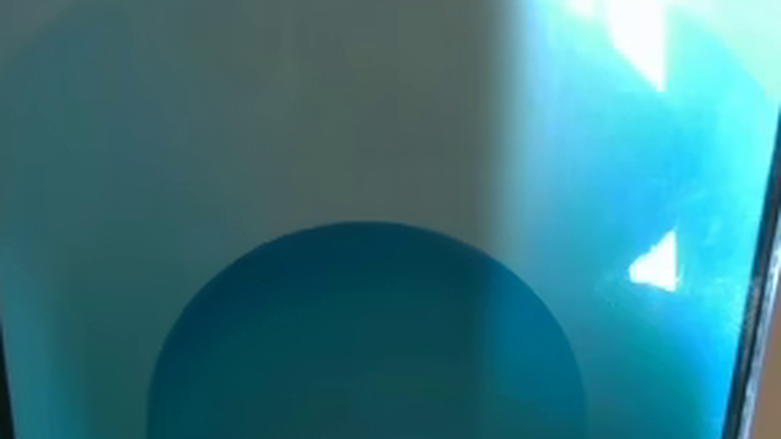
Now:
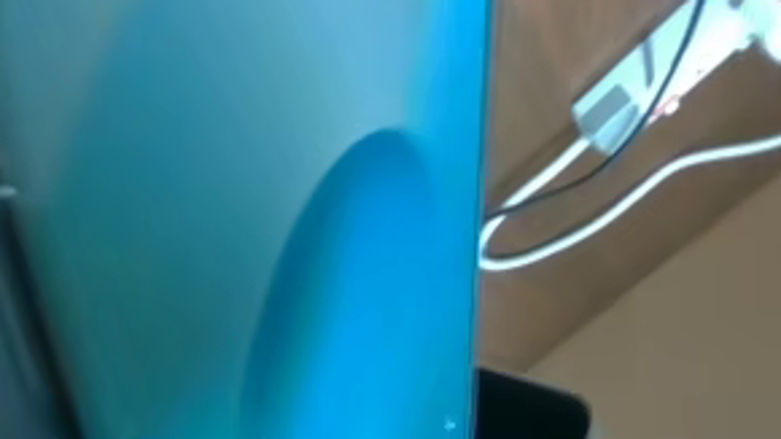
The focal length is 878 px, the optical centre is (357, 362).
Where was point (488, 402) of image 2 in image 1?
moved
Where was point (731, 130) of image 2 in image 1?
hidden
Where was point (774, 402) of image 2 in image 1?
out of view
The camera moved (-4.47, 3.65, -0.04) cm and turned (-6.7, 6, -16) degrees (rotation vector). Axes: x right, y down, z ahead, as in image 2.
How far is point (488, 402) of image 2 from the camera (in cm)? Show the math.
Match in image 1: it moved, so can't triangulate
Depth ≈ 21.2 cm
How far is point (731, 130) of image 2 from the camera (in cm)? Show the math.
Match in image 1: hidden, so can't triangulate
Depth ≈ 69.3 cm
